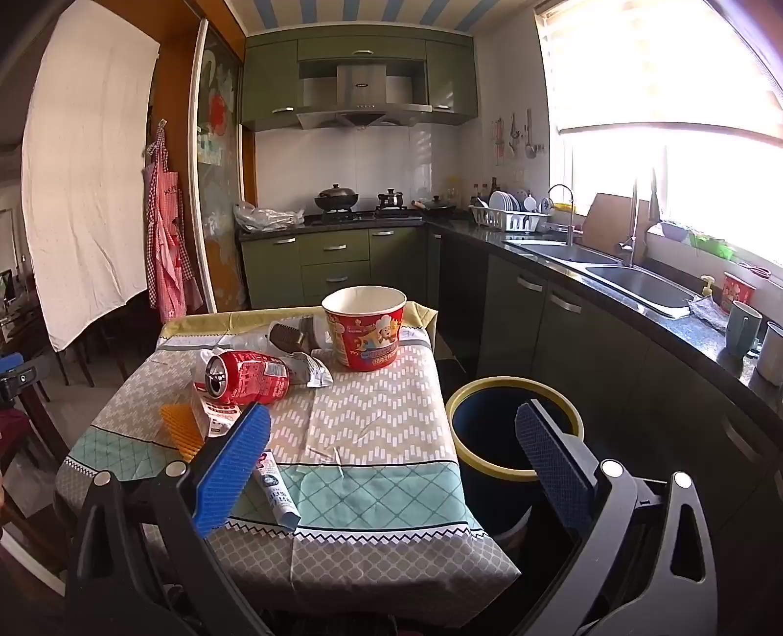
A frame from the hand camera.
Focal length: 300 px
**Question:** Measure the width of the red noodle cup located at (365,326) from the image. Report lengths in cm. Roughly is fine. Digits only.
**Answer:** 12

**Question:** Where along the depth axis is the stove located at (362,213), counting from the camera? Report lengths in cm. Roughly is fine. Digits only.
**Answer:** 207

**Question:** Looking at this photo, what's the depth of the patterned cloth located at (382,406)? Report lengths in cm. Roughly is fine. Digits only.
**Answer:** 41

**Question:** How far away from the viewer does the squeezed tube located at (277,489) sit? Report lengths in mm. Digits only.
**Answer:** 246

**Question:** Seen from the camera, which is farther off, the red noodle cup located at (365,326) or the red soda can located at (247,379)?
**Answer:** red noodle cup

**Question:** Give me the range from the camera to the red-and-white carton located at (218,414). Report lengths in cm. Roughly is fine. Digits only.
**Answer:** 30

